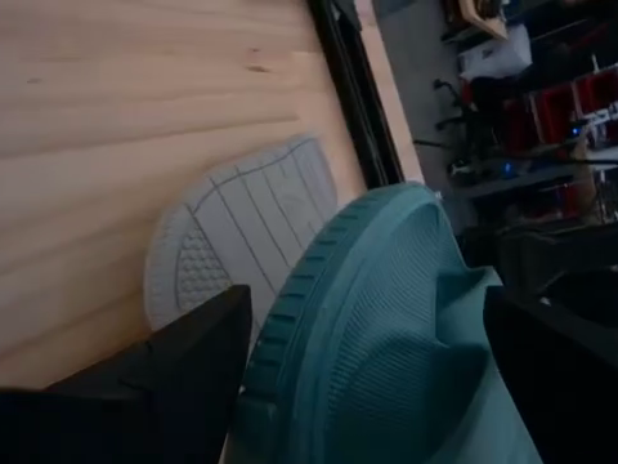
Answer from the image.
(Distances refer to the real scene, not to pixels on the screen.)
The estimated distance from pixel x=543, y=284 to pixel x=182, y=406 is 46.0 cm.
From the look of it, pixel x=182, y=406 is 7.0 cm from the camera.
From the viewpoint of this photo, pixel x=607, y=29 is 343.0 cm away.
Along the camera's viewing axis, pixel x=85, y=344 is 24.3 cm out.
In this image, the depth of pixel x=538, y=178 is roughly 210.9 cm.
